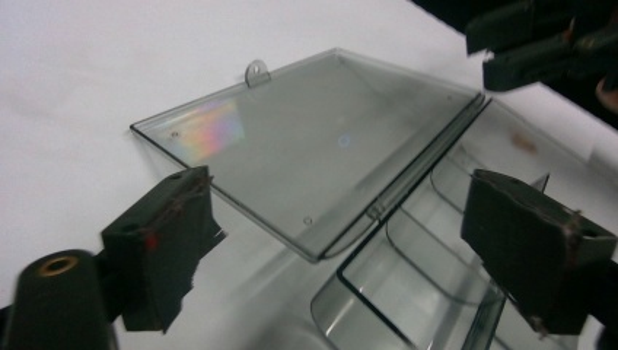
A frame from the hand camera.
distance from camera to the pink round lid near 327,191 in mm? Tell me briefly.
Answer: The camera can't see the pink round lid from here.
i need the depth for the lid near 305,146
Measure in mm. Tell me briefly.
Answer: In this image, the depth of the lid near 305,146 is roughly 196 millimeters.
